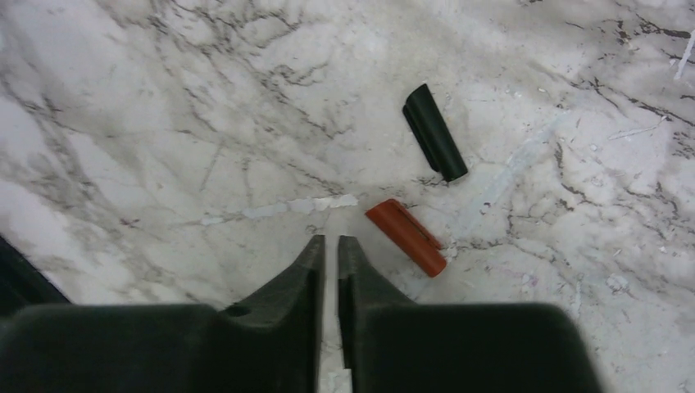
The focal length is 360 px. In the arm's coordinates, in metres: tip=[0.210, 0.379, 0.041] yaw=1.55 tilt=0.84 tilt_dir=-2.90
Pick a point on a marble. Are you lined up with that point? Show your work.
Marble: pixel (208, 141)
Where the gripper would land if it went straight down: (350, 232)
Gap right in the image ≈ -0.077 m
Gap up in the image ≈ 0.046 m
Image right, in the arm's axes = (cos(yaw), sin(yaw)) = (cos(1.55), sin(1.55)) = (0.021, 1.000)
Image up, in the arm's axes = (-sin(yaw), cos(yaw)) = (-1.000, 0.021)
Move = gap right · image right + gap up · image up = -0.077 · (0.021, 1.000) + 0.046 · (-1.000, 0.021) = (-0.048, -0.076) m
Target = tip + move = (0.210, 0.379) + (-0.048, -0.076) = (0.162, 0.303) m
Length of the move = √((-0.048)² + (-0.076)²) = 0.090 m
Lined up (within 0.02 m)? 0.090 ≥ 0.02, so no
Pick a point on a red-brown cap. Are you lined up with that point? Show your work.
Red-brown cap: pixel (387, 214)
Where the gripper would land if it went straight down: (350, 232)
Gap right in the image ≈ 0.020 m
Gap up in the image ≈ 0.010 m
Image right, in the arm's axes = (cos(yaw), sin(yaw)) = (cos(1.55), sin(1.55)) = (0.021, 1.000)
Image up, in the arm's axes = (-sin(yaw), cos(yaw)) = (-1.000, 0.021)
Move = gap right · image right + gap up · image up = 0.020 · (0.021, 1.000) + 0.010 · (-1.000, 0.021) = (-0.010, 0.020) m
Target = tip + move = (0.210, 0.379) + (-0.010, 0.020) = (0.200, 0.399) m
Length of the move = √((-0.010)² + 0.020²) = 0.022 m
Lined up (within 0.02 m)? 0.022 ≥ 0.02, so no
